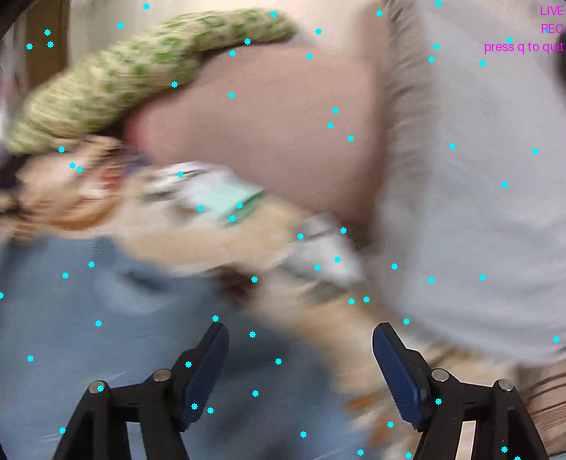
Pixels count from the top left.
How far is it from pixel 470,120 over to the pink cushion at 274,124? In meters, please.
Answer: The estimated distance from the pink cushion at 274,124 to pixel 470,120 is 0.228 m.
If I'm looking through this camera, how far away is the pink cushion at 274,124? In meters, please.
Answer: The distance from the camera to the pink cushion at 274,124 is 0.299 m.
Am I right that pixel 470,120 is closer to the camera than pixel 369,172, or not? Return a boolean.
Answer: True
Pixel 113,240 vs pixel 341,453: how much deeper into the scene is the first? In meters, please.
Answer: Pixel 113,240 sits deeper in the scene than pixel 341,453, by 0.125 m.
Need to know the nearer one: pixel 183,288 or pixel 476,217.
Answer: Of the two, pixel 183,288 and pixel 476,217, the one nearest the camera is pixel 476,217.
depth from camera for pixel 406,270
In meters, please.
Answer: The z-distance from the camera to pixel 406,270 is 0.162 m.
